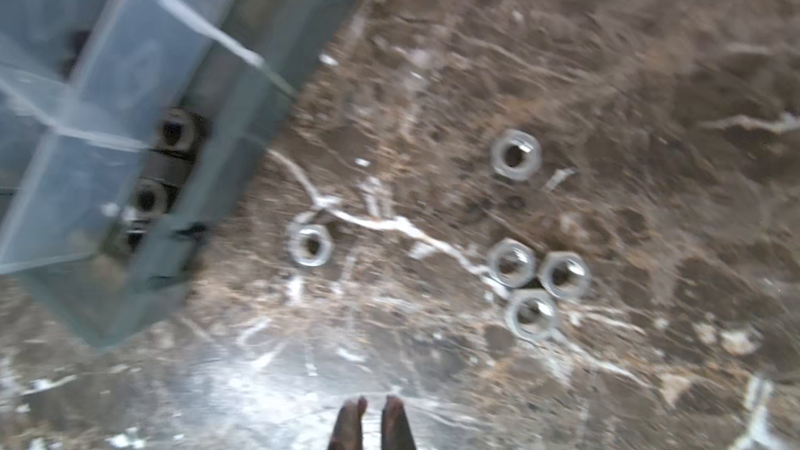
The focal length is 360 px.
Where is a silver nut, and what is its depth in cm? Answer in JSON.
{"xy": [510, 256], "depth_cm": 18.5}
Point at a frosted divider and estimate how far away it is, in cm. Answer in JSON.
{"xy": [68, 203], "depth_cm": 18.4}
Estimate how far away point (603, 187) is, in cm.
18.1
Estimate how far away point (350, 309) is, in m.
0.202
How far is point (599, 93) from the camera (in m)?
0.180
